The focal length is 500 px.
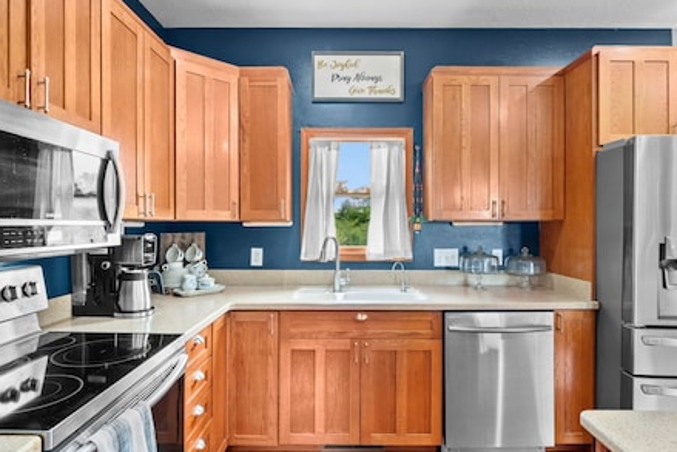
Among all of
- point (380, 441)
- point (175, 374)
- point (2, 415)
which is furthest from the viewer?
point (380, 441)

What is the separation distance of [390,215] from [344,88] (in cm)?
91

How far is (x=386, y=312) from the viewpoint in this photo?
8.87 ft

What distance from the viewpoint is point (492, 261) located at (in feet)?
10.4

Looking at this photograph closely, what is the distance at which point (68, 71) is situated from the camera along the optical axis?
177 centimetres

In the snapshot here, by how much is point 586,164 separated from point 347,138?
1511 mm

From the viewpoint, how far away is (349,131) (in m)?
3.36

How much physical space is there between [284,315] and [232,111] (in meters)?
1.26

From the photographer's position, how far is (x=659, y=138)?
2.26 metres

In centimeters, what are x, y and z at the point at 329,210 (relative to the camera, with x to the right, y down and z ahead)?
(-5, -11, 339)

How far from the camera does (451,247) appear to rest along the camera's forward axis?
3355 mm

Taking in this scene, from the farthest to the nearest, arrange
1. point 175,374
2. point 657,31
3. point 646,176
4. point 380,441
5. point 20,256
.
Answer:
1. point 657,31
2. point 380,441
3. point 646,176
4. point 175,374
5. point 20,256

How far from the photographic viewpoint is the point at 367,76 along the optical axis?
3.32 meters

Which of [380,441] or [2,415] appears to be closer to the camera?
[2,415]

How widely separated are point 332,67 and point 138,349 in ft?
7.45

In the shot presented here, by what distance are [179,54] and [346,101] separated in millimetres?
1092

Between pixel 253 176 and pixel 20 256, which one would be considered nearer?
pixel 20 256

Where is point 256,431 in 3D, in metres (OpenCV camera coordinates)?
(-0.44, 1.11, 2.76)

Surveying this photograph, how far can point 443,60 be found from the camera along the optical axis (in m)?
3.30

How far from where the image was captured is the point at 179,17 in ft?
10.7

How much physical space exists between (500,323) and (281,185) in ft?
4.98

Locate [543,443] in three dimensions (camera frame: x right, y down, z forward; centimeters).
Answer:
(112, 118, 264)

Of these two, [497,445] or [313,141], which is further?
[313,141]
